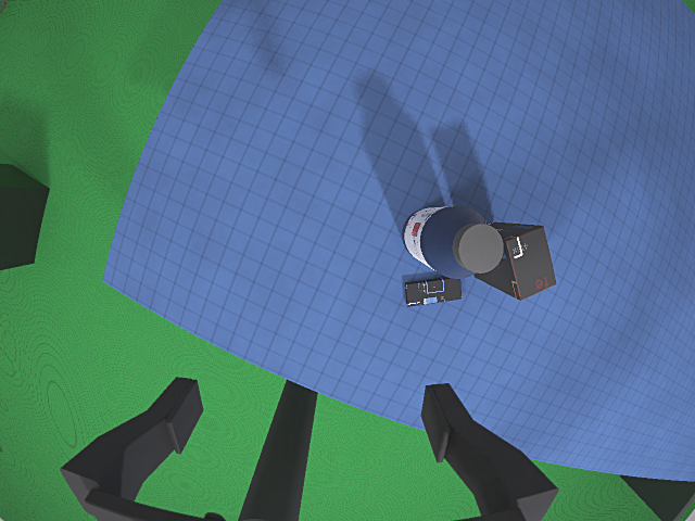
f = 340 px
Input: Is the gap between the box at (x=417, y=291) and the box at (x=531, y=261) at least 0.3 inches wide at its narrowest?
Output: Yes.
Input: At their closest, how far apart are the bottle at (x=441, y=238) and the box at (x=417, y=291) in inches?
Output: 0.7 inches.
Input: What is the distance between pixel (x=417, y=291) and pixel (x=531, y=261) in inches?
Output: 5.0 inches.
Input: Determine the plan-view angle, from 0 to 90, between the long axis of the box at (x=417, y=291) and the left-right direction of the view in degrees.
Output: 7°.
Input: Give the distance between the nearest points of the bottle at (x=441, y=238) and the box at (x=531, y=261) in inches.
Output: 0.4 inches.
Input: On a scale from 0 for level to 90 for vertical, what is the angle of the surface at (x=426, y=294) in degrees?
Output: 0°.
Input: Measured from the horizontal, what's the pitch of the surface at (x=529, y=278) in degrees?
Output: 0°.
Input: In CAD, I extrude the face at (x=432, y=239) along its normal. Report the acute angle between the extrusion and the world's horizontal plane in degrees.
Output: 26°.
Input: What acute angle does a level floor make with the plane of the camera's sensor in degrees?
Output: 8°.
